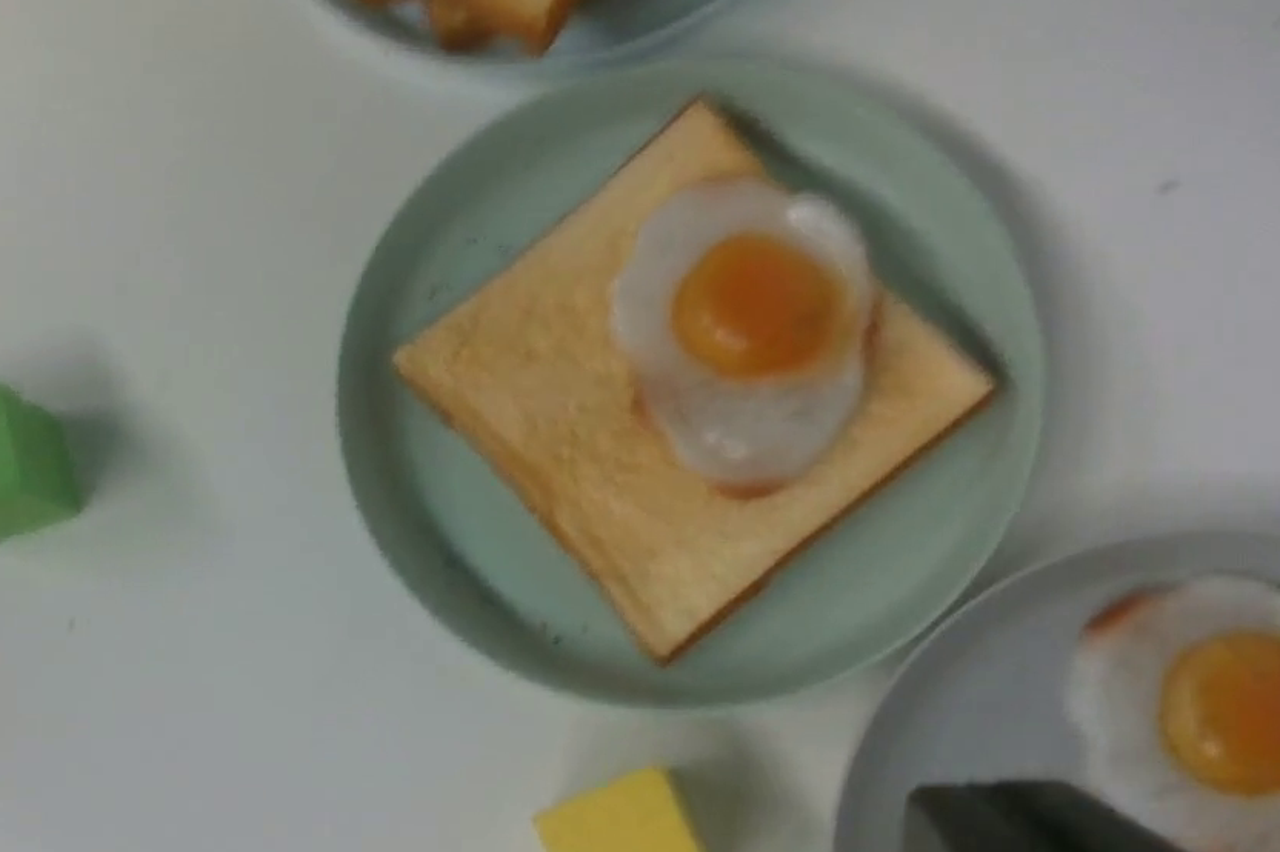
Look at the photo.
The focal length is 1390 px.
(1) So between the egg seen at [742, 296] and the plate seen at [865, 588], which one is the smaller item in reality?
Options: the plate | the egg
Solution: the egg
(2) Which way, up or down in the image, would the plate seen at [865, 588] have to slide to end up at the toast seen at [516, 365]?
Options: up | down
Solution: up
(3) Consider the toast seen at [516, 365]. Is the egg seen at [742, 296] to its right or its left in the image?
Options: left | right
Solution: right
